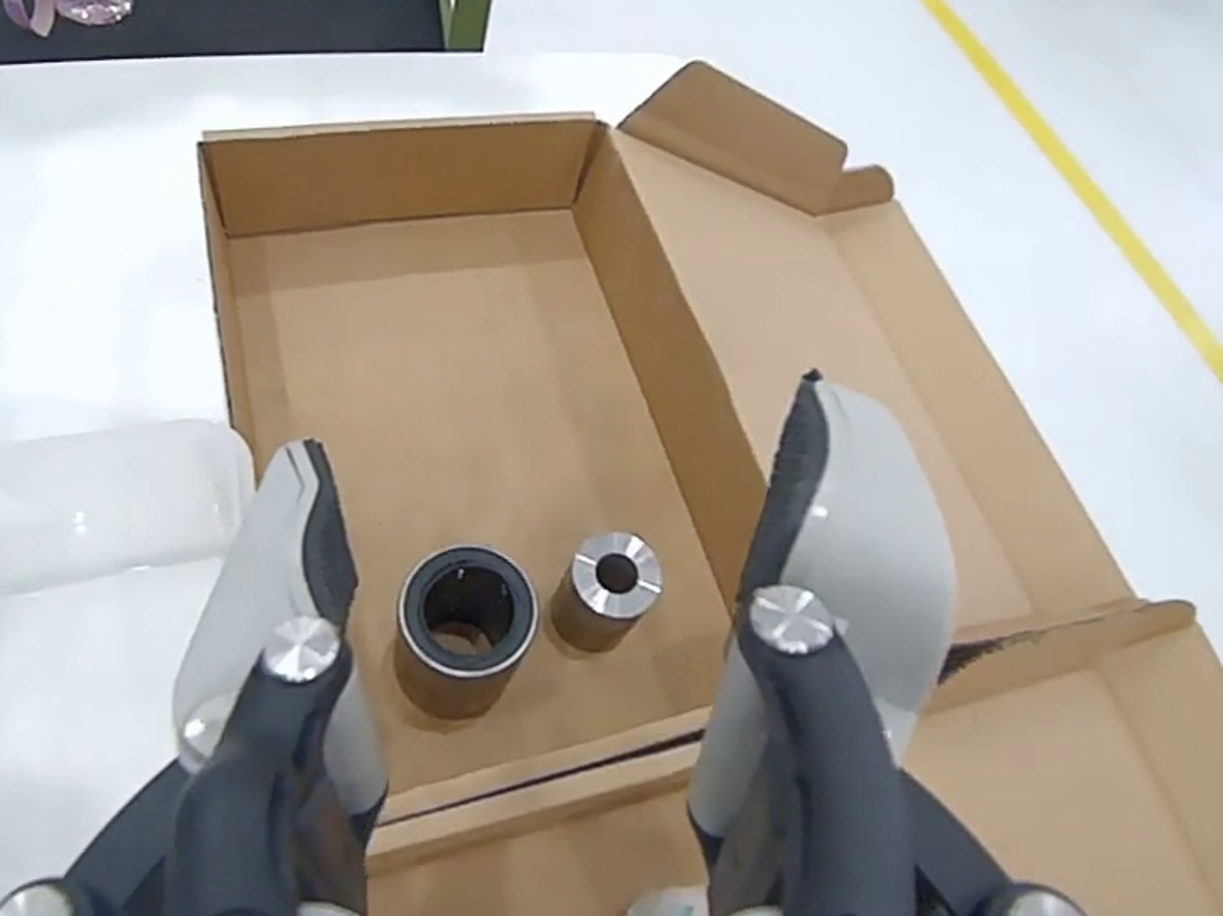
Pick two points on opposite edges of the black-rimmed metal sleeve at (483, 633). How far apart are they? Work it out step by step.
Physical span ≈ 4.9 cm
Endpoints: (398, 629), (534, 636)
Span in the image = √((534 - 398)² + (636 - 629)²) = 136 px
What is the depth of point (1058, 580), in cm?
45.9
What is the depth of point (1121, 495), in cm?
132.2
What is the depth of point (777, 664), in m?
0.084
